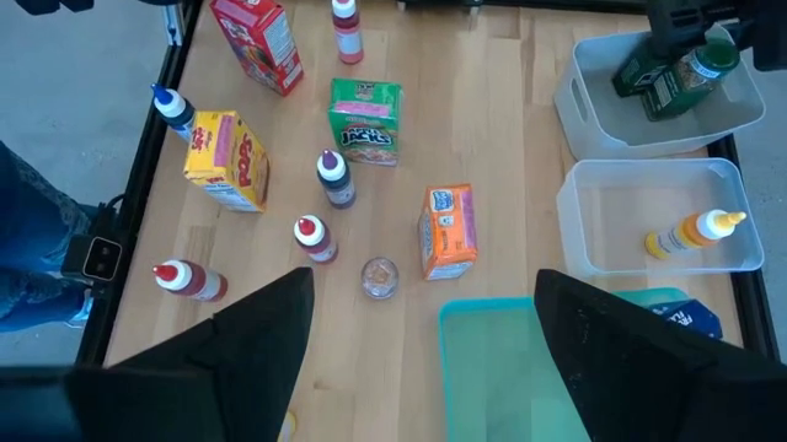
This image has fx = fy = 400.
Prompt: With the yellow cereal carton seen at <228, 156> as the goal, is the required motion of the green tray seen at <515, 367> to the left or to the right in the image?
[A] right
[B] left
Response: B

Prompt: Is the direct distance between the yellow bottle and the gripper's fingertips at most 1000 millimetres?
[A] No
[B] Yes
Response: B

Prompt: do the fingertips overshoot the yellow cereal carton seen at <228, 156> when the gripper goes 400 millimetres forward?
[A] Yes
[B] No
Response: A

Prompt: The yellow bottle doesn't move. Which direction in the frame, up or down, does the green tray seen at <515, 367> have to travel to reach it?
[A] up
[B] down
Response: A

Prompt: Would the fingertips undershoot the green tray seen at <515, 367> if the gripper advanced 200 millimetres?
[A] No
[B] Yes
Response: B

